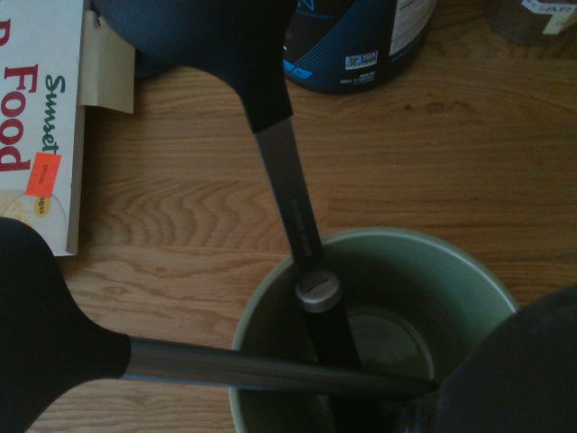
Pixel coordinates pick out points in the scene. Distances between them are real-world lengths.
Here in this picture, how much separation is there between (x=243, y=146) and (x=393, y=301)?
0.159 m

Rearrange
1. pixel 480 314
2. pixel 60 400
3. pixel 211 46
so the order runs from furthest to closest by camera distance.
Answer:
1. pixel 60 400
2. pixel 480 314
3. pixel 211 46

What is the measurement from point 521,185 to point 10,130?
353 millimetres

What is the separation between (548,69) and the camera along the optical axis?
39.6 cm

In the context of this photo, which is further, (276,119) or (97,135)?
(97,135)

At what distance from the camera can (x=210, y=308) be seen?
14.80 inches

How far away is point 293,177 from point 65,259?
0.856 ft

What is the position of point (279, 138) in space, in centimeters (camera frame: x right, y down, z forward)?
(-0.3, -2.4, 17.9)

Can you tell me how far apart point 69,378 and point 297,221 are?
9.3 cm

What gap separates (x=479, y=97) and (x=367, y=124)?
0.268 feet

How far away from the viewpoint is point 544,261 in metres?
0.363

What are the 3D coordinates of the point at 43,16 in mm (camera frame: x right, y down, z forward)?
(-178, -141, 399)

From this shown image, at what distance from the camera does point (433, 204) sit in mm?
381

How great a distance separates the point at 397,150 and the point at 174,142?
16.3cm

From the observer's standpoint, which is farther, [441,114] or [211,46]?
[441,114]

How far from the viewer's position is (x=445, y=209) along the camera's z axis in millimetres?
379

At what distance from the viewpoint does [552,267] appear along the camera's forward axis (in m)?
0.362

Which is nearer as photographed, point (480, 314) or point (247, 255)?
point (480, 314)

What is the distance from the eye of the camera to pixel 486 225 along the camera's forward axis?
0.374 m

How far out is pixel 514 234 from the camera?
1.216 ft

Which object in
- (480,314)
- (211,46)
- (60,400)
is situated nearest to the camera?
(211,46)

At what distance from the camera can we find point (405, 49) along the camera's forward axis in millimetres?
361

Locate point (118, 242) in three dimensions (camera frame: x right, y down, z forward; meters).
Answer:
(-0.122, 0.022, 0.391)
